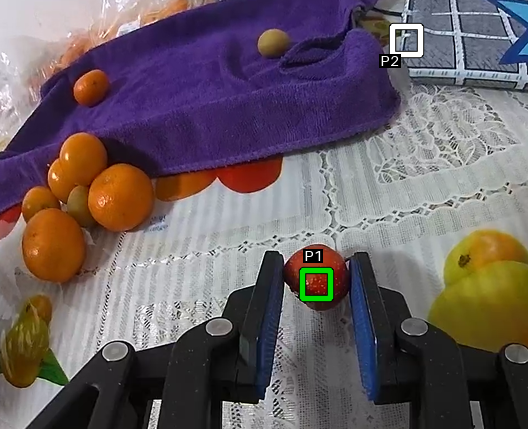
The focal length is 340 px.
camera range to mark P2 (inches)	7.3
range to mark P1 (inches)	4.4
